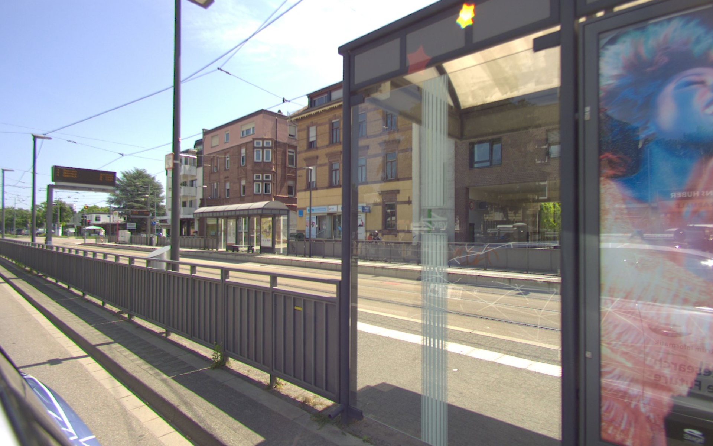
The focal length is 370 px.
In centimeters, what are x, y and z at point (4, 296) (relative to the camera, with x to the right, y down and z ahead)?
(-774, 161, 829)

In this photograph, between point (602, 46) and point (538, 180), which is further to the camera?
point (538, 180)

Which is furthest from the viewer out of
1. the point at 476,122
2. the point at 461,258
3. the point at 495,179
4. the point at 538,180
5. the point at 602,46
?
the point at 495,179

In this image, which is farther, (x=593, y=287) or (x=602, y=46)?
(x=593, y=287)

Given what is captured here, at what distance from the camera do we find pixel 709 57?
1385mm

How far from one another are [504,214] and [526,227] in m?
5.38

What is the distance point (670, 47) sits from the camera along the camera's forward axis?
1460 millimetres

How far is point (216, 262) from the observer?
20.6 meters

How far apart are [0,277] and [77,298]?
673 centimetres

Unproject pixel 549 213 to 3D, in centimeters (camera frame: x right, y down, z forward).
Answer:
(2025, -80, 3785)

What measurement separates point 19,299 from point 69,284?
2.90ft

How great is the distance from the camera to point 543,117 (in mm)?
3406

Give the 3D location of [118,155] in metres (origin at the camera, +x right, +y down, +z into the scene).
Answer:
(-12.38, -3.44, 19.70)

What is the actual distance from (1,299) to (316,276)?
8.65 metres

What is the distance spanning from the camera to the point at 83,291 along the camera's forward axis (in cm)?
745

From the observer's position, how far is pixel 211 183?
157 feet

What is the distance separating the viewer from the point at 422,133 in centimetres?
215

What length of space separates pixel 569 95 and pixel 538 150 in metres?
22.0

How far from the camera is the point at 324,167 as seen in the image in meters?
33.5

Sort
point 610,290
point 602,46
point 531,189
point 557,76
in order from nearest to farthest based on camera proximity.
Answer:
1. point 602,46
2. point 557,76
3. point 610,290
4. point 531,189

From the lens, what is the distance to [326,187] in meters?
33.2

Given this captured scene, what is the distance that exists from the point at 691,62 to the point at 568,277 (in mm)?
11190

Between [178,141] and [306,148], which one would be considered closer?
[178,141]
